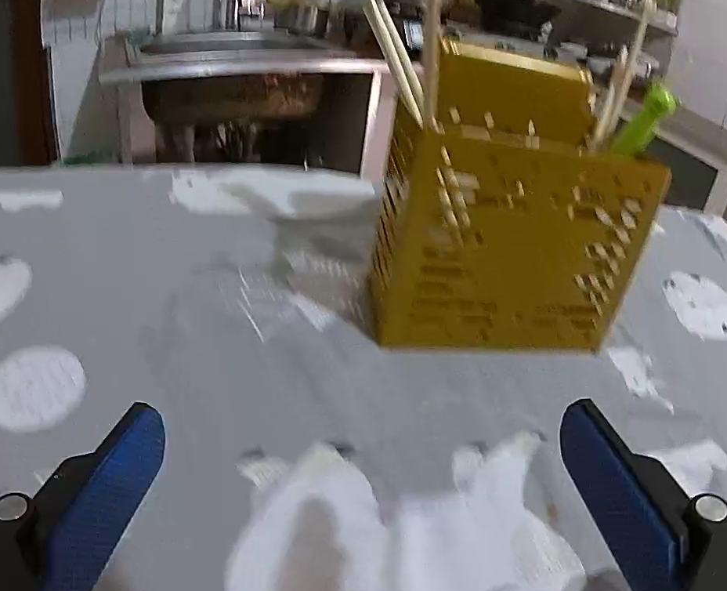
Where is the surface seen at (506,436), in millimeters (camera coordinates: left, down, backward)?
(-73, 73, -235)

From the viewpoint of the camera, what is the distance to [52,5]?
1.00 meters

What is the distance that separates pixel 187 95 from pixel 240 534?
1.00 metres

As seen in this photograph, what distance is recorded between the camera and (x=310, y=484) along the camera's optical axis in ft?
0.66

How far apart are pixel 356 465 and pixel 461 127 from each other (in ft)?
0.67

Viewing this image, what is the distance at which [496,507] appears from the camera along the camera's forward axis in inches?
7.88

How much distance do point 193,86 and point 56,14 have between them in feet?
2.11

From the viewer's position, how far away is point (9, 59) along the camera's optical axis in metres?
1.03

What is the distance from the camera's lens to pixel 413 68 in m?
0.26

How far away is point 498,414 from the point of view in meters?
0.25

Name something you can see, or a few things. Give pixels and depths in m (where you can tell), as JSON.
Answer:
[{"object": "green-handled utensil", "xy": [642, 117], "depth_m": 0.242}, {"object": "sink", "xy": [233, 48]}, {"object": "yellow perforated utensil holder", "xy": [512, 250], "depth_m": 0.247}, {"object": "grey patterned tablecloth", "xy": [171, 337], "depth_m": 0.258}]

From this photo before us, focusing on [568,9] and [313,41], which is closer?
[313,41]

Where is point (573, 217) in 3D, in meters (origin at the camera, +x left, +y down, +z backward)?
(-0.112, -0.041, -0.239)

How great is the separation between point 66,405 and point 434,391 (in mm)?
193

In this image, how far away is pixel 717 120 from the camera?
1.51m

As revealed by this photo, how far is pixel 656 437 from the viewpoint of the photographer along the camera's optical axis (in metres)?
0.24

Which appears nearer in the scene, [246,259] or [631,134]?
[631,134]

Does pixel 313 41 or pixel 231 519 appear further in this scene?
pixel 313 41
